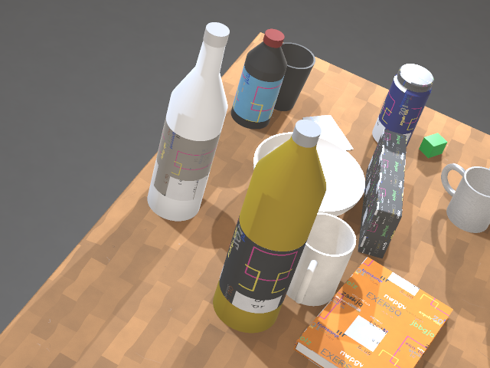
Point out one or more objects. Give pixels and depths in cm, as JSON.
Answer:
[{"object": "block", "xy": [432, 145], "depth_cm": 168.7}, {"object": "bottle", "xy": [260, 82], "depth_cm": 159.1}]

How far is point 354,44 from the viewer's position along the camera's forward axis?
3.649 metres

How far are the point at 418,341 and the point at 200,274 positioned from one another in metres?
0.302

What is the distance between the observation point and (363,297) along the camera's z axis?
1.412m

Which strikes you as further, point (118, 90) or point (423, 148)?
point (118, 90)

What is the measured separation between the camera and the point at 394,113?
164.5 centimetres

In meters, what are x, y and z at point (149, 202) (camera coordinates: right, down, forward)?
(-0.134, 0.025, 1.469)

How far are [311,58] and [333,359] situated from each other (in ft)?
1.803

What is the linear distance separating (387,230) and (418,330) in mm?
152

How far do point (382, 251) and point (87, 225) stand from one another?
4.510 ft

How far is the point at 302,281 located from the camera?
1336 millimetres

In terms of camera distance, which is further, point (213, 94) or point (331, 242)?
point (331, 242)

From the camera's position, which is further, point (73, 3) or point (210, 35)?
point (73, 3)

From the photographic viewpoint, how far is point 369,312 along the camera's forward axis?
139.5cm

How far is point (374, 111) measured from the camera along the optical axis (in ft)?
5.783

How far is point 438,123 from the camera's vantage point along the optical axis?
1.779m

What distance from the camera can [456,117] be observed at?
346.8 cm

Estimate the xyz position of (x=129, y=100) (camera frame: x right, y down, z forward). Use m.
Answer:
(-0.346, -0.252, 3.142)
